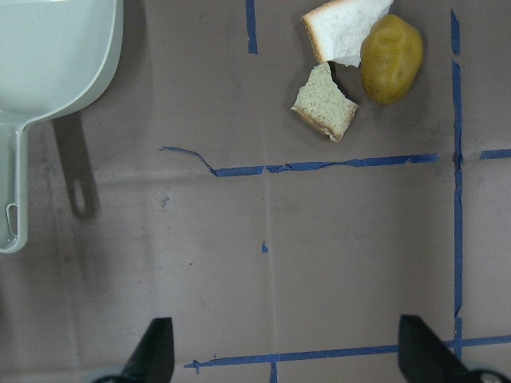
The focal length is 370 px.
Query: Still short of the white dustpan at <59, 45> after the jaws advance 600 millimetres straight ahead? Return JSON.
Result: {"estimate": false}
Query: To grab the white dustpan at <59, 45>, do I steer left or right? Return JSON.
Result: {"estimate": "left"}
